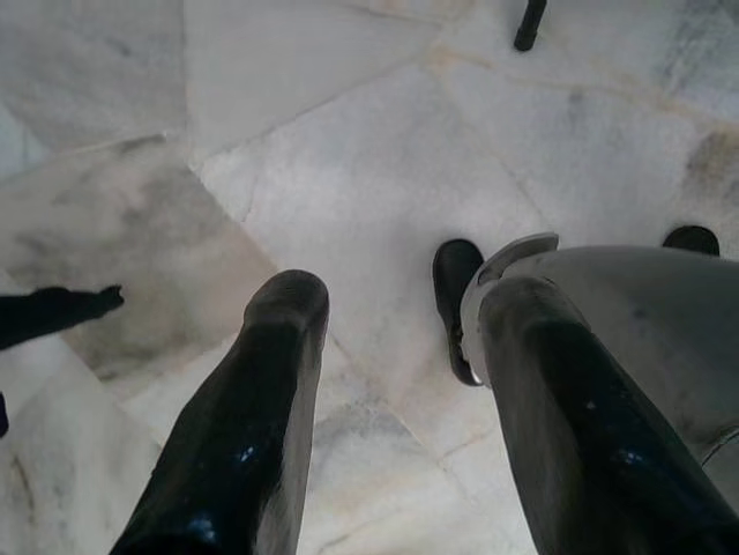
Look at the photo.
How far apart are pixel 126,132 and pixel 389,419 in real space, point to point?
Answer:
20.5 inches
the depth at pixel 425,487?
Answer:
25.4 inches
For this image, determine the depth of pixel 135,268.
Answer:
24.7 inches
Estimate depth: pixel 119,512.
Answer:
26.8 inches
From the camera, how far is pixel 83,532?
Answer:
27.2 inches
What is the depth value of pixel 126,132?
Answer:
23.7 inches
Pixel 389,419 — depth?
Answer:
24.9 inches
